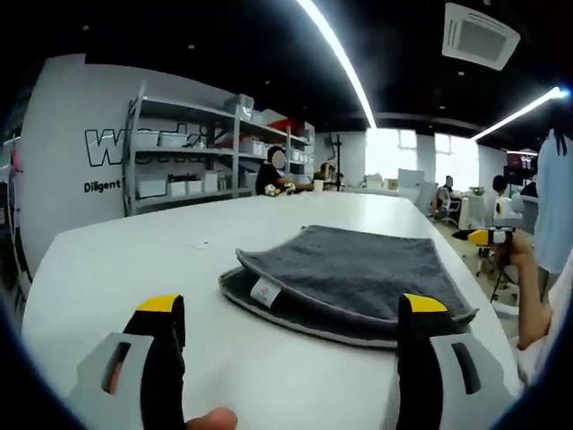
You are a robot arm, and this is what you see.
less depth (the grey towel near (349, 273) vs pixel (205, 190))	the grey towel near (349, 273)
camera range gap pixel (379, 137) over the small white tag near (265, 291)	17 ft
distance between pixel (205, 190) and the small white tag near (265, 291)	8 ft
